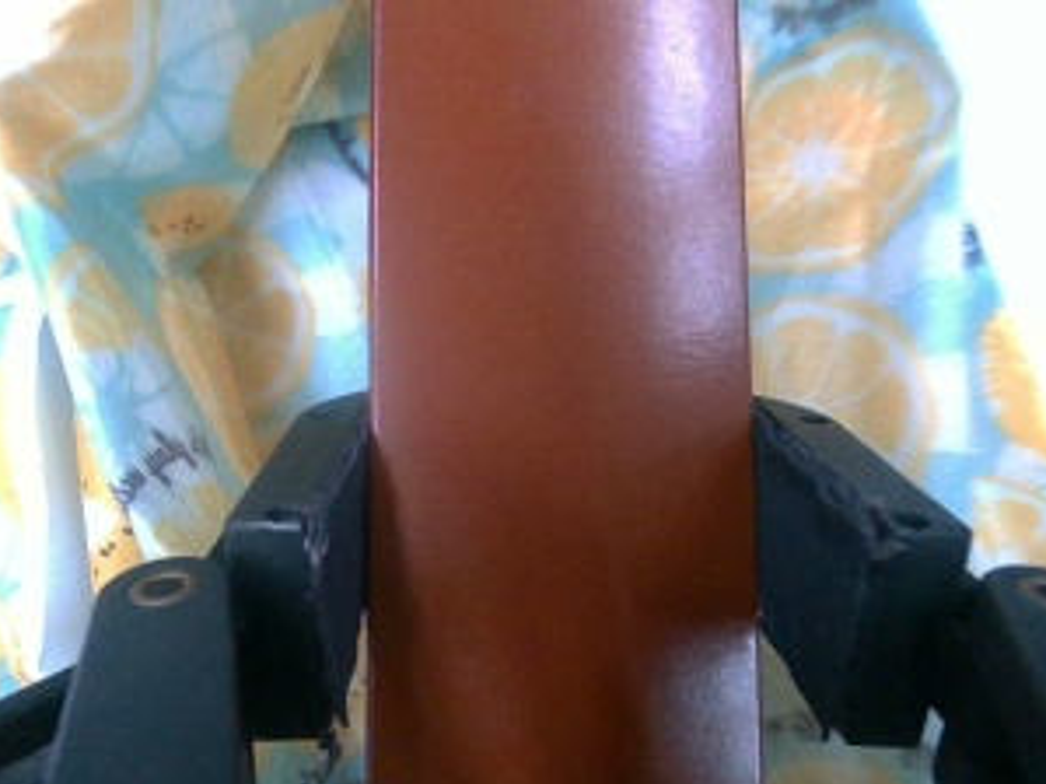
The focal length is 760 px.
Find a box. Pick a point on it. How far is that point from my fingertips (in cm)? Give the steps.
Where the fingertips would meet: pixel (541, 463), depth ≈ 11.2 cm
Box: pixel (557, 435), depth ≈ 8.8 cm
Ahead = object depth − fingertip depth = 8.8 − 11.2 = -2.4 cm
Right of the fingertips ≈ 0.0 cm
Down from the fingertips ≈ -0.5 cm
Total distance = √(ahead² + right² + down²) = √((-2.4)² + 0.0² + (-0.5)²) = 2.5 cm
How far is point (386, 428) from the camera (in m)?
0.087
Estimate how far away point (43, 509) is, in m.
0.162
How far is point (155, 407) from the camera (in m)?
0.118
